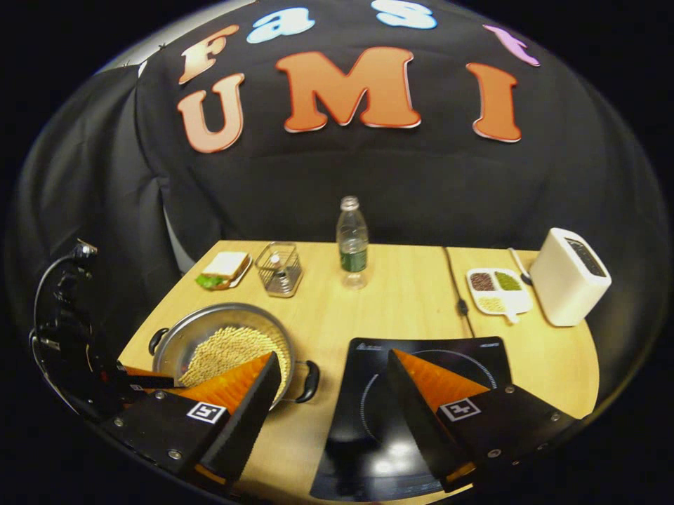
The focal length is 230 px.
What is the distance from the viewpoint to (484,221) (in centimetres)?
63.5

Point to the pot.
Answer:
(218, 344)

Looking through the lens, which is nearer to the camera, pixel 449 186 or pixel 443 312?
pixel 443 312

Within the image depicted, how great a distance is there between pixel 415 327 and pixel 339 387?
0.596 ft

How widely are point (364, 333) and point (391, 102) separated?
2.045 ft

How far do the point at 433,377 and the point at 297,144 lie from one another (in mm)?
674

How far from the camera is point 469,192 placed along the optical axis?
59.2cm

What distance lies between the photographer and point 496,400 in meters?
0.057

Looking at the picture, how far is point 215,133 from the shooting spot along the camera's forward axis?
578 mm

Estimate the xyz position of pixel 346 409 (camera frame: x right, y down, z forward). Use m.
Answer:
(0.017, 0.248, 0.252)

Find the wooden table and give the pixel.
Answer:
(400, 308)

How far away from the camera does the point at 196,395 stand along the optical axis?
0.070 meters

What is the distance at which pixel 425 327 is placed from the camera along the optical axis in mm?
381

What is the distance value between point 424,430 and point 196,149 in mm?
902

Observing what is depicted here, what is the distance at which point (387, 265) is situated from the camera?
561 millimetres

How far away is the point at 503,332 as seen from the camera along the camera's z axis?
344mm

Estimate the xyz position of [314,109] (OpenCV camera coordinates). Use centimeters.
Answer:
(-5.3, -44.4, 51.6)

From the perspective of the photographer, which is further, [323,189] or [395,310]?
[323,189]

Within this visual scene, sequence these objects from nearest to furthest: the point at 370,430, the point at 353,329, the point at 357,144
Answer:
the point at 370,430, the point at 353,329, the point at 357,144
